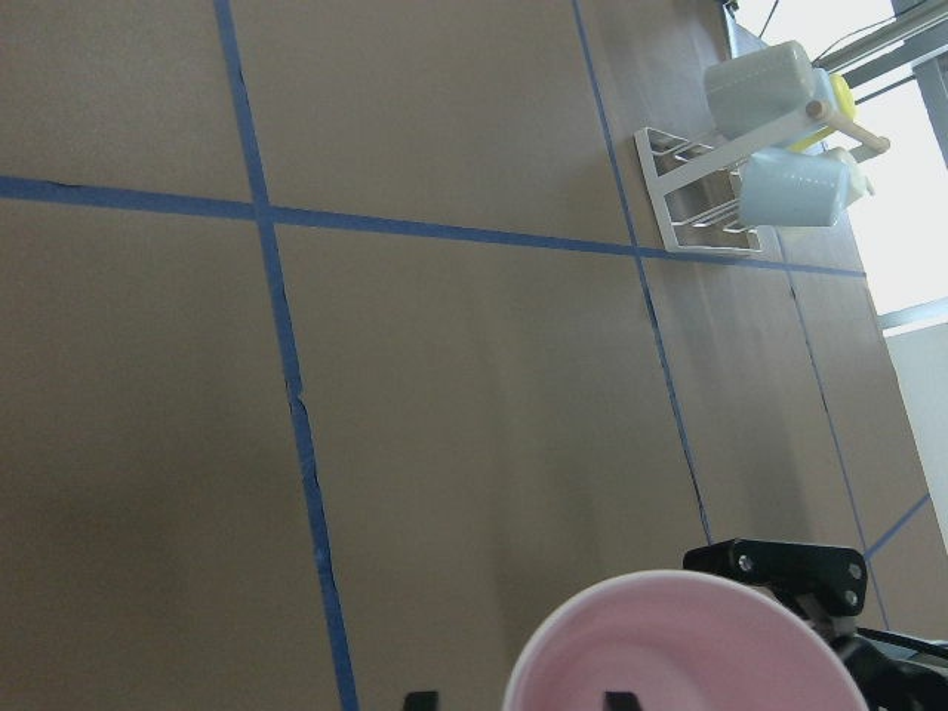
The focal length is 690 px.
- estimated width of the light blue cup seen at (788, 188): 6.9 cm
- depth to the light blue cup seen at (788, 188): 63.7 cm
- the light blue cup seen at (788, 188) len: 10.4 cm
